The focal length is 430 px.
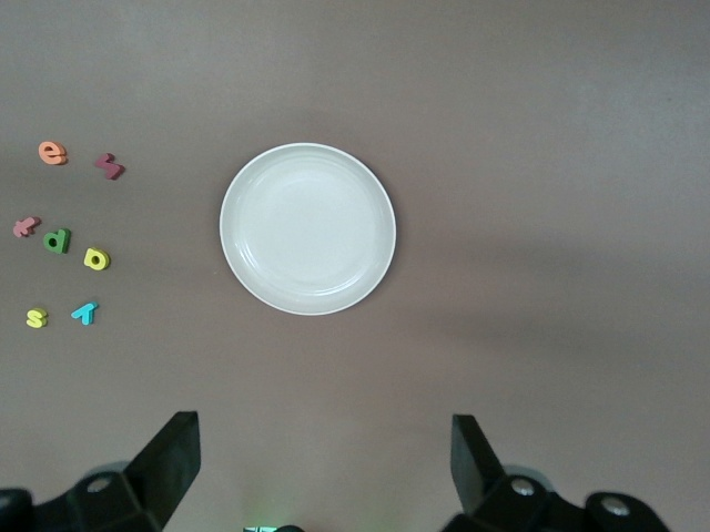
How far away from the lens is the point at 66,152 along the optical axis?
0.493 metres

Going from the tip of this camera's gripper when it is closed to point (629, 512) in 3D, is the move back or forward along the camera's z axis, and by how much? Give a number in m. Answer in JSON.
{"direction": "back", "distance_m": 0.071}

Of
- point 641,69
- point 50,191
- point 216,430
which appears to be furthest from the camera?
point 216,430

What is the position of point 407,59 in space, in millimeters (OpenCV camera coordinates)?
(52, -220, 449)

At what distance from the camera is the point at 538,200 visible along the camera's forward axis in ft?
1.598

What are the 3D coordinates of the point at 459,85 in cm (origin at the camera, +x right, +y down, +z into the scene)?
(10.8, -19.4, 45.5)

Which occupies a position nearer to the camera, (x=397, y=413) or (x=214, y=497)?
(x=397, y=413)

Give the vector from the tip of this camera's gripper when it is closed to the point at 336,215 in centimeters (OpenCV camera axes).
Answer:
(-1.4, -12.0, 33.4)

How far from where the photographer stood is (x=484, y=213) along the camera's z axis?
1.620 feet

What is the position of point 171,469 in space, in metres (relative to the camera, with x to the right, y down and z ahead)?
(-0.055, 0.059, 0.125)

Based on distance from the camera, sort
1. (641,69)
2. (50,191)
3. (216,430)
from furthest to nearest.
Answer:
(216,430) > (50,191) > (641,69)

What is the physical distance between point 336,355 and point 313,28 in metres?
0.381

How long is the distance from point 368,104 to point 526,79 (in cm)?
16.8

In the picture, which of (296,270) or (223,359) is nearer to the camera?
(296,270)

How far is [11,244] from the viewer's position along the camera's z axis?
1.738 ft

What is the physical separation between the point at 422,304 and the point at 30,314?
50.3 centimetres

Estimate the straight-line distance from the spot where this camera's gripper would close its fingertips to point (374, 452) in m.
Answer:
0.480

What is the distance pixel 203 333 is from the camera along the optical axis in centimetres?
55.6

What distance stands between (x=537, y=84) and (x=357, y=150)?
0.202 m

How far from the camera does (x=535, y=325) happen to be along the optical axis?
53.2 cm

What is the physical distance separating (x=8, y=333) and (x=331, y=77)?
0.538 meters

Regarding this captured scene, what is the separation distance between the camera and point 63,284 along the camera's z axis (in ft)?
1.782

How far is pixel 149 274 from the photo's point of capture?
53.5 centimetres

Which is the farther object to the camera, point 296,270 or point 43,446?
point 43,446

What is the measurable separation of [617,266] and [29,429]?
0.824 metres

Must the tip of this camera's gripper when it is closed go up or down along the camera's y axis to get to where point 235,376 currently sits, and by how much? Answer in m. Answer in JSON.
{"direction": "down", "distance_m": 0.086}

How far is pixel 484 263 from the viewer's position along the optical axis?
1.678 ft
